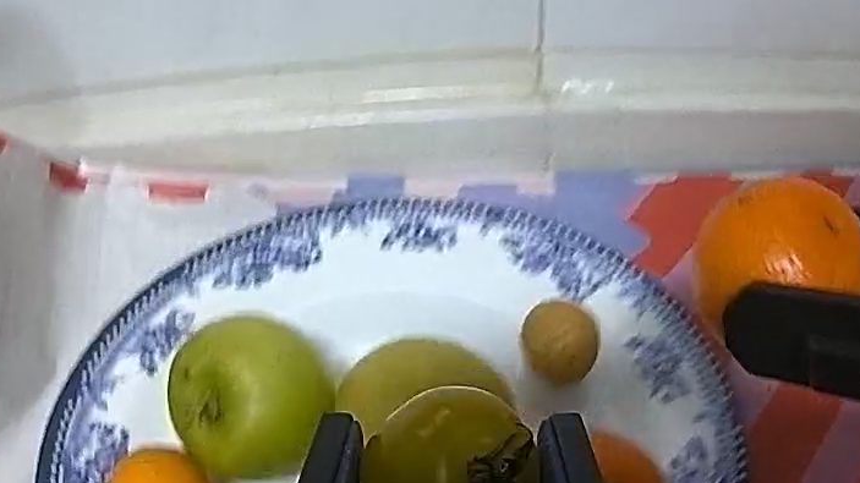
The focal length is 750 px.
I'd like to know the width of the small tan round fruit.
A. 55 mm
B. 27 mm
B
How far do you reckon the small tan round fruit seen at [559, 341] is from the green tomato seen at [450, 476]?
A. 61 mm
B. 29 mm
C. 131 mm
C
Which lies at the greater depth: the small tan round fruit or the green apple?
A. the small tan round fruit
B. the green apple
A
